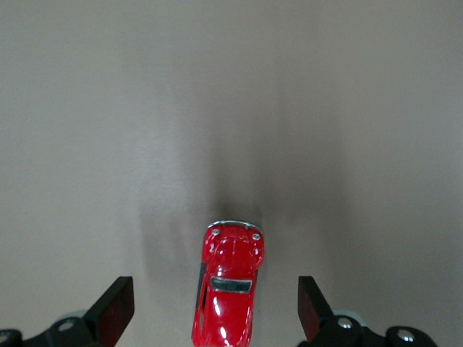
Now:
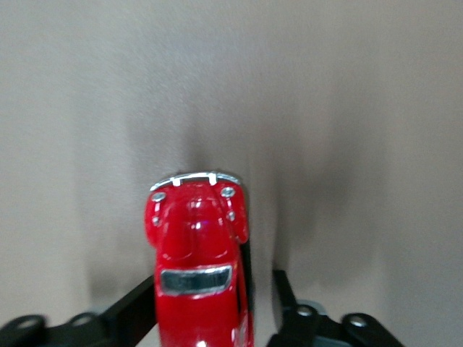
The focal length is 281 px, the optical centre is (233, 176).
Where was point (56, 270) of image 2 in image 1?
out of view
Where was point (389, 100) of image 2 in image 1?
out of view
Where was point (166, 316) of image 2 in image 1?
moved
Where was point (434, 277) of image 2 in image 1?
out of view
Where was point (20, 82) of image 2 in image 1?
out of view
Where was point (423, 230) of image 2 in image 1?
out of view
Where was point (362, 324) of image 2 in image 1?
on the gripper
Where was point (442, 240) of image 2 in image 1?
out of view
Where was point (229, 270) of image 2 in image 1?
moved
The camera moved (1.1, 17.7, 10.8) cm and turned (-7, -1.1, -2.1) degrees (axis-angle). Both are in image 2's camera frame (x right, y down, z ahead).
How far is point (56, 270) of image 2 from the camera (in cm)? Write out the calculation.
Same point in image 1: out of view, so can't triangulate
Estimated depth: about 14.7 cm
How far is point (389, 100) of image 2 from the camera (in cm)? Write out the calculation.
Same point in image 1: out of view, so can't triangulate
Estimated depth: about 14.2 cm
